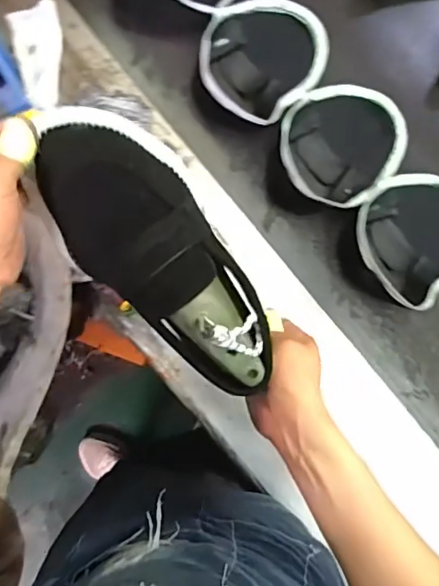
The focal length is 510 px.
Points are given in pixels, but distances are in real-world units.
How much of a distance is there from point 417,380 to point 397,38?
0.566m

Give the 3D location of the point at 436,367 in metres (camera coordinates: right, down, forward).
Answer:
(0.332, 0.113, 0.792)

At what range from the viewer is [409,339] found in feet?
2.611

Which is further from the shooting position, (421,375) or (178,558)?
(421,375)

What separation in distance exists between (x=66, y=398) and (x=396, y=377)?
873 millimetres

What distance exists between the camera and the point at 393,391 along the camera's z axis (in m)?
0.765

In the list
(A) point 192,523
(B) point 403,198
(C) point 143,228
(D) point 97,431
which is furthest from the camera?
(D) point 97,431

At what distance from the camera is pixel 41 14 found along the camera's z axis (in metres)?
0.715

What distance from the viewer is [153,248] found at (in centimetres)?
37.1

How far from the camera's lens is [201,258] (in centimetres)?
38.9

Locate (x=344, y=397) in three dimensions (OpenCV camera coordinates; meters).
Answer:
(0.177, 0.147, 0.732)

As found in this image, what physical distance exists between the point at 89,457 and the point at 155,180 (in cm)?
106.0

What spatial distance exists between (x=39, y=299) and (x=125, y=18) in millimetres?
460

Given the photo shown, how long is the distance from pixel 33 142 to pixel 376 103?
2.020ft

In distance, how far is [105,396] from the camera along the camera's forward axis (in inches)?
54.04

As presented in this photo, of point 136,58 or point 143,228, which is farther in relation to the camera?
point 136,58

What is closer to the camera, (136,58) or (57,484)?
(136,58)

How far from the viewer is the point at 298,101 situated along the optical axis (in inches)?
29.58

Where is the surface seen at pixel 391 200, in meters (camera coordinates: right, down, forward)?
(0.258, -0.140, 0.758)

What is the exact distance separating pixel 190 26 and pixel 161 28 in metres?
0.047

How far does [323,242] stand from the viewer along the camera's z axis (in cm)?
78.6

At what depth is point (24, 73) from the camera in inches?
28.48

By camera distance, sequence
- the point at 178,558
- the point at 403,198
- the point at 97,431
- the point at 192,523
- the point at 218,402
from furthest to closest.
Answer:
the point at 97,431, the point at 403,198, the point at 218,402, the point at 192,523, the point at 178,558
